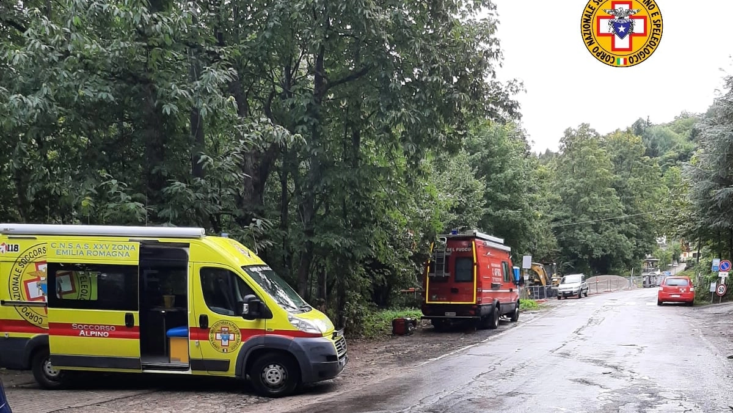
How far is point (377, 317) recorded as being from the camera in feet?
73.4

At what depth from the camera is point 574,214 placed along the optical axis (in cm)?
6562

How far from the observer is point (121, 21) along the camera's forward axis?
10602mm

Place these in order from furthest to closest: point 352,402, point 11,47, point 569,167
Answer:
1. point 569,167
2. point 11,47
3. point 352,402

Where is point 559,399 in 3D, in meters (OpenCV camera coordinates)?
(2.60, 2.60, 8.55)

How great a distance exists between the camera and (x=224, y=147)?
44.3ft

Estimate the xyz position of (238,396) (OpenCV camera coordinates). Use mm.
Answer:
(-1903, 2829, 9430)

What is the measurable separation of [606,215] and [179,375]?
2400 inches

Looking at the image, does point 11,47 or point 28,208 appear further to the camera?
point 28,208

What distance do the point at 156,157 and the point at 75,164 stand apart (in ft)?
4.74

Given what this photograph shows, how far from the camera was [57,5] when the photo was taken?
12523mm

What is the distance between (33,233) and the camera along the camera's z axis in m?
9.84

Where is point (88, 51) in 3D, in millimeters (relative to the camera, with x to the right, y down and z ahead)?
(-4582, -2556, 10469)

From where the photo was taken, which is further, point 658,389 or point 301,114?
point 301,114

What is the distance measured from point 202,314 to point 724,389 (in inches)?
309

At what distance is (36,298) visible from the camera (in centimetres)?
976

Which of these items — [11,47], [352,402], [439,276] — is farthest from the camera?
[439,276]

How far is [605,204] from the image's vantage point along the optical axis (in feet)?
211

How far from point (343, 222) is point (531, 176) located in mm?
30604

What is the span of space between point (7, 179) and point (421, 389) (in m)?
9.42

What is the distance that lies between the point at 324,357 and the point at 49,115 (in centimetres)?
601

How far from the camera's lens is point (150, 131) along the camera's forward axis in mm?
12023

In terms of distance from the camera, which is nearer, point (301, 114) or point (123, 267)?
point (123, 267)
